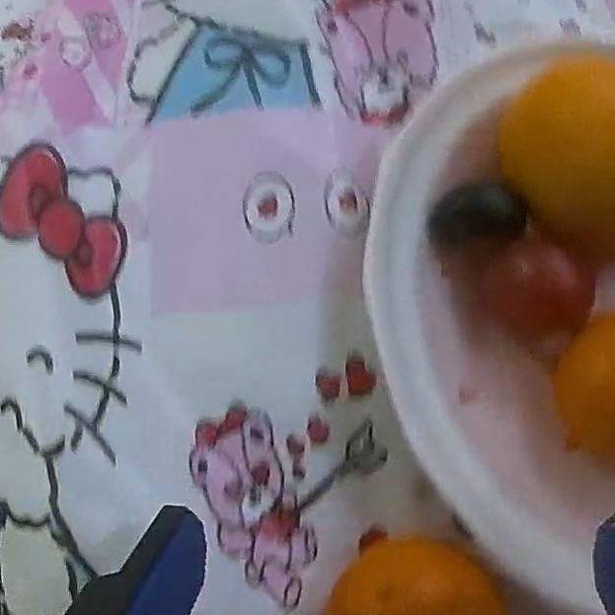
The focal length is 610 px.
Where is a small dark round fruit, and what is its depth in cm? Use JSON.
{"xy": [484, 208], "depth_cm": 16.3}
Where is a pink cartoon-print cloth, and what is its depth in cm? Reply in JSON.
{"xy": [111, 8], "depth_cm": 16.6}
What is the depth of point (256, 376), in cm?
15.7
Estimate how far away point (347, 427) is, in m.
0.160
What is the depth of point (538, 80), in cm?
15.6
